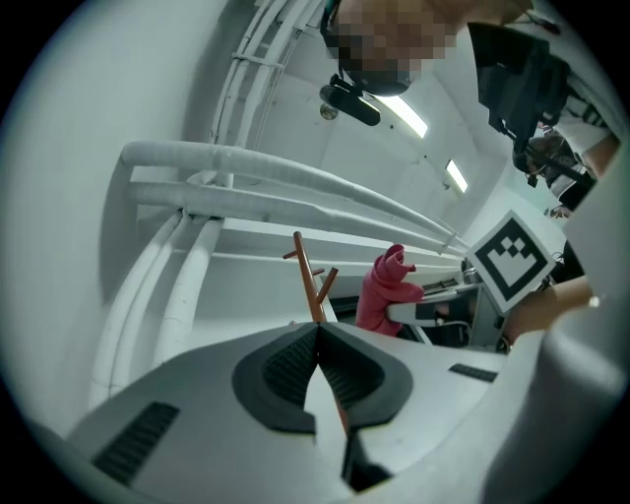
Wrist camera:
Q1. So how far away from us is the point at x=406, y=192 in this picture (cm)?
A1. 222.8 cm

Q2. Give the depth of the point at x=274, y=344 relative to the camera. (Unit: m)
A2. 0.071 m

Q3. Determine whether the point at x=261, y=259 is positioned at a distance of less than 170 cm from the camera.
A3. yes

